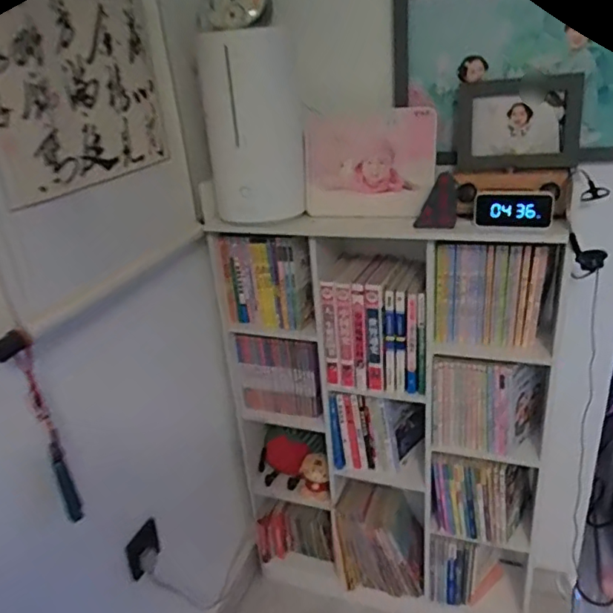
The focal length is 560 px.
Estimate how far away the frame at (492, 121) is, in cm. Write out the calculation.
Edges: (453, 122), (580, 122)
Actual size ≈ 23.6 cm
Size in pixels = 580 - 453 = 127 px
Depth = focal length × actual size / size in pixels = 560 × 23.6 / 127 = 104.1 cm
